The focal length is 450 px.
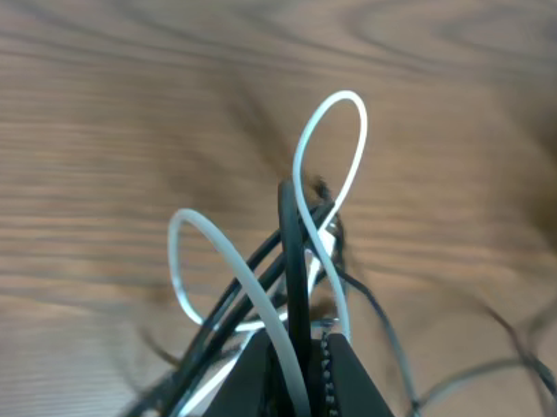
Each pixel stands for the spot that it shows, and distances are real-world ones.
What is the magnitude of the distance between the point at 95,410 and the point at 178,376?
0.057m

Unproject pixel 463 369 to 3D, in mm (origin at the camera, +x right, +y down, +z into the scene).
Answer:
(156, 136, 368)

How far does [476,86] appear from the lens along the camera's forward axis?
43.0cm

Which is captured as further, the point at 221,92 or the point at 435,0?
the point at 435,0

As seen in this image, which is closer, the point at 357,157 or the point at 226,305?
the point at 226,305

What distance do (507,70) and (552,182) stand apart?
0.406 ft

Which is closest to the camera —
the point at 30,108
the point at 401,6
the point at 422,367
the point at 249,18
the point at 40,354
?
the point at 40,354

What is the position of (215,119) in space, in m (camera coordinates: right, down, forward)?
(-0.051, -0.073, 0.366)

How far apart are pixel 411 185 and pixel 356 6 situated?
0.181 m

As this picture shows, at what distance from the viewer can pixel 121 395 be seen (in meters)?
0.312

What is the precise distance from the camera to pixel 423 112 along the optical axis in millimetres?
410

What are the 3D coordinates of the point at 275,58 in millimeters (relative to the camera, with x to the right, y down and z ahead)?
(-2, -132, 389)

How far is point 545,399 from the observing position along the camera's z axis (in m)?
0.378

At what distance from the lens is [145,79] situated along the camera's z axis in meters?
0.360

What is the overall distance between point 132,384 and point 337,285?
0.165 m

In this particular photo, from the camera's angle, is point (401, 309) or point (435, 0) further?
point (435, 0)

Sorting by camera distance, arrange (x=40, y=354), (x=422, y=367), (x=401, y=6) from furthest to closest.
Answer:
(x=401, y=6)
(x=422, y=367)
(x=40, y=354)

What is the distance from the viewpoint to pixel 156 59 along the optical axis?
0.366 m

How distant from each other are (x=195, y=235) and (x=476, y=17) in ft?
1.195

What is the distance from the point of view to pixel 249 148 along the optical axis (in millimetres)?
367

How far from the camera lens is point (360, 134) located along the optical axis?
39.1 centimetres

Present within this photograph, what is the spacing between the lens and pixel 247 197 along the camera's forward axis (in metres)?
0.358

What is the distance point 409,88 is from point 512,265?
0.191 metres
